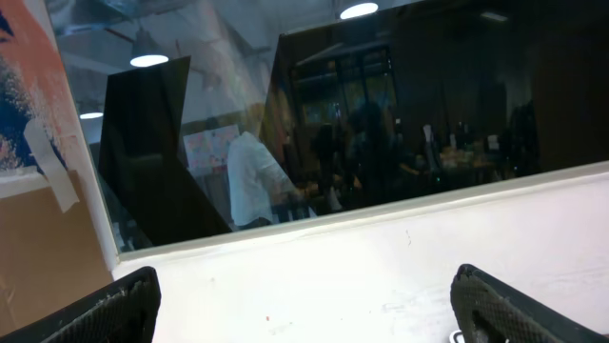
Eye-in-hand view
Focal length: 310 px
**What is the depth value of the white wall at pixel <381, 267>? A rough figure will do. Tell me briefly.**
69 cm or so.

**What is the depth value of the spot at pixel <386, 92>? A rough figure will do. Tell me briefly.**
67 cm or so.

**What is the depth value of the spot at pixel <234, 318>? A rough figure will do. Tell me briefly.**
74 cm or so.

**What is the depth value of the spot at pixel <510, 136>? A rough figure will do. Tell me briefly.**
66 cm or so.

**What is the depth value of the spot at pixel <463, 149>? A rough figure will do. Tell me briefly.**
67 cm or so.

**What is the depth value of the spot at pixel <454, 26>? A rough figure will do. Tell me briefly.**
64 cm or so.

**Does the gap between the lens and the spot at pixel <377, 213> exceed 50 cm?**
Yes

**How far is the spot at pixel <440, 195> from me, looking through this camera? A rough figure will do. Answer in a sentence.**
I'd say 69 cm.

